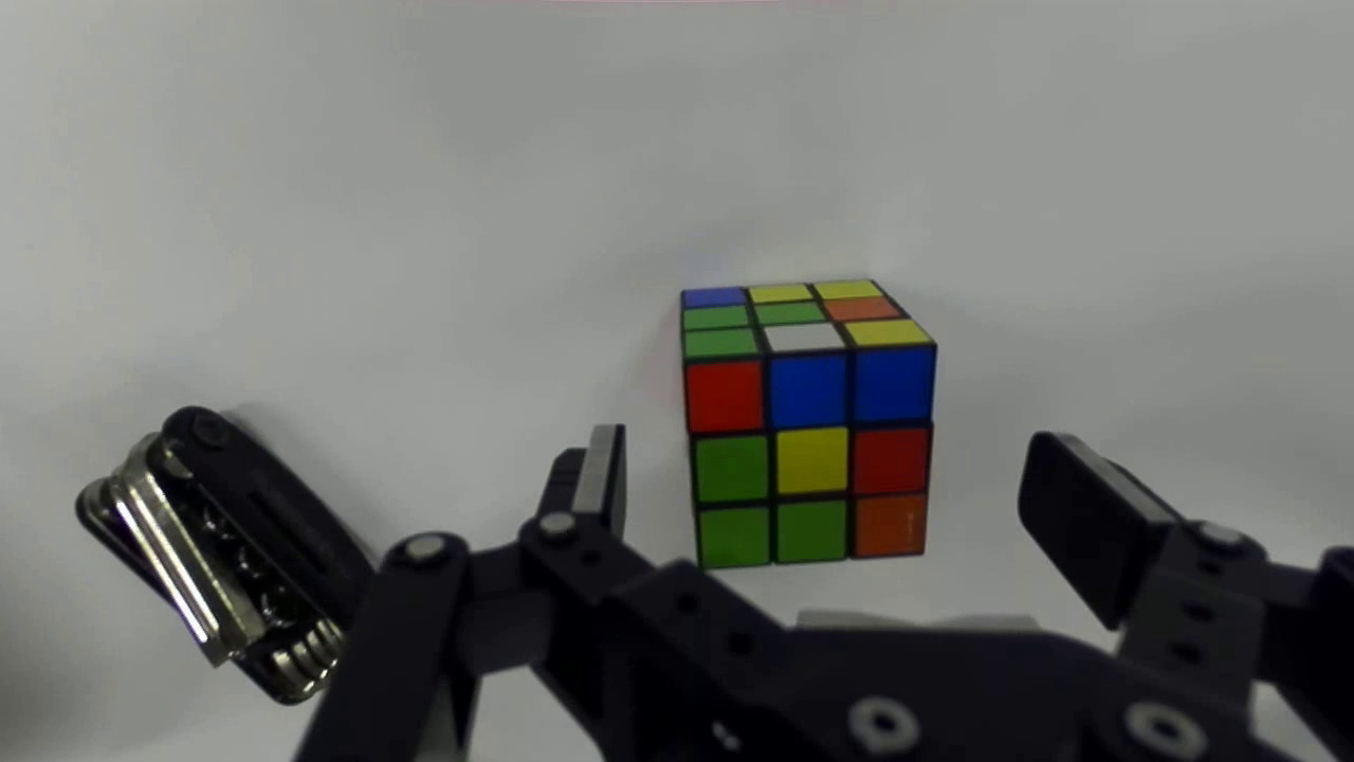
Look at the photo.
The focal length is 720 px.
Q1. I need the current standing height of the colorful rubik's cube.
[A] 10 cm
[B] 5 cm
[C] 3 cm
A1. B

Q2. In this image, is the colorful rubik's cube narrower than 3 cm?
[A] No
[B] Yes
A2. A

